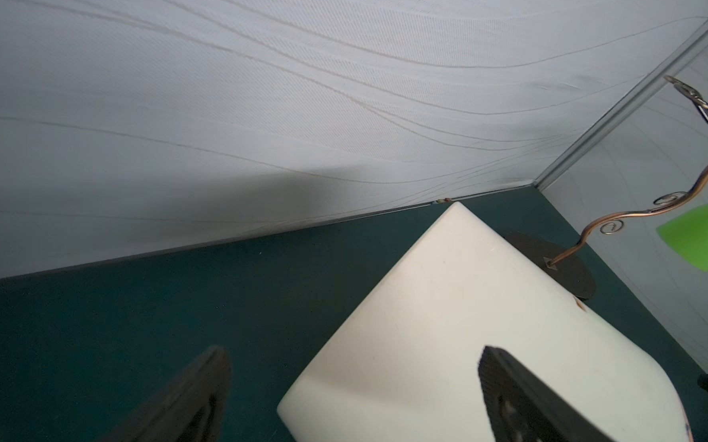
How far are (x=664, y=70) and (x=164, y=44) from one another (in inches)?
32.63

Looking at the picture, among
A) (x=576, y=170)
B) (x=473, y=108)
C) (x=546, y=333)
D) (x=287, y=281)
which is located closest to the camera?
(x=546, y=333)

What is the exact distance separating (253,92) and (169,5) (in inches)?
3.20

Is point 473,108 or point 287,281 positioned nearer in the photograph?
point 287,281

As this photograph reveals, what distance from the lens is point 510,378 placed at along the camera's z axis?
0.269 feet

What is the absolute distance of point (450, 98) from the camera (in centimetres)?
37.1

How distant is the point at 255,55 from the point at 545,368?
0.988ft

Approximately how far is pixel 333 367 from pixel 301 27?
246 millimetres

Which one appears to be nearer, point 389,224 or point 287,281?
point 287,281

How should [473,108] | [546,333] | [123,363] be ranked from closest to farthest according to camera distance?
[546,333] < [123,363] < [473,108]

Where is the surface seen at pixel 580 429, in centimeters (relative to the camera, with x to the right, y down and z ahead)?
(5.2, 4.5, 6.2)

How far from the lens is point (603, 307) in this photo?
1.818 feet

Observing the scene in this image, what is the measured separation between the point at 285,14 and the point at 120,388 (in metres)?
0.364

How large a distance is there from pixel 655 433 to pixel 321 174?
36.2 cm

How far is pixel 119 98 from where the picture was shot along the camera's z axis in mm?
211

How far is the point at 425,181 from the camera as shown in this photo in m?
0.516

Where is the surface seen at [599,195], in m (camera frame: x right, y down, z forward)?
(0.607, -0.060, 0.652)

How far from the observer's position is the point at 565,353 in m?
0.166

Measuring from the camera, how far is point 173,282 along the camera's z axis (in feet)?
1.109

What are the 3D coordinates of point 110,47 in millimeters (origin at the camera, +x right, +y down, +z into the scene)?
(-171, -114, 186)

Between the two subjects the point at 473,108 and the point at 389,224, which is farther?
the point at 389,224

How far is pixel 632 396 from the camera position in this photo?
160mm

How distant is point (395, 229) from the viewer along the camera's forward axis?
0.496 metres
